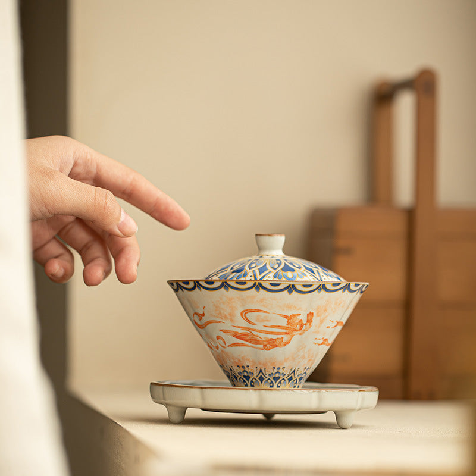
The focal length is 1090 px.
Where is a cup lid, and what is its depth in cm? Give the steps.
Pixel: (273, 266)
Endpoints: (210, 273), (344, 280)
Span in the image = √((344 - 210)² + (280 - 273)²) = 134 px
Physical span ≈ 7.0 cm
Distance = focal length × physical span / span in the image = 1090 × 7.0 / 134 = 56.9 cm
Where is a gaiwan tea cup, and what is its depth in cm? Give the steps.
Pixel: (269, 315)
Endpoints: (189, 318), (353, 307)
Span in the image = √((353 - 189)² + (318 - 307)²) = 164 px
Physical span ≈ 8.4 cm
Distance = focal length × physical span / span in the image = 1090 × 8.4 / 164 = 55.8 cm
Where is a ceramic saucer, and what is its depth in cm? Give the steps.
Pixel: (263, 398)
Endpoints: (150, 394), (375, 401)
Span in the image = √((375 - 150)² + (401 - 394)²) = 225 px
Physical span ≈ 11.2 cm
Distance = focal length × physical span / span in the image = 1090 × 11.2 / 225 = 54.3 cm
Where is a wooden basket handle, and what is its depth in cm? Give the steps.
Pixel: (420, 224)
Endpoints: (403, 81), (427, 398)
Span in the image = √((427 - 403)² + (398 - 81)²) = 318 px
Physical span ≈ 23.0 cm
Distance = focal length × physical span / span in the image = 1090 × 23.0 / 318 = 78.8 cm
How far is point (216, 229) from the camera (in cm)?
86.2
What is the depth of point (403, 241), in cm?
79.6
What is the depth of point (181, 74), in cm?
86.3
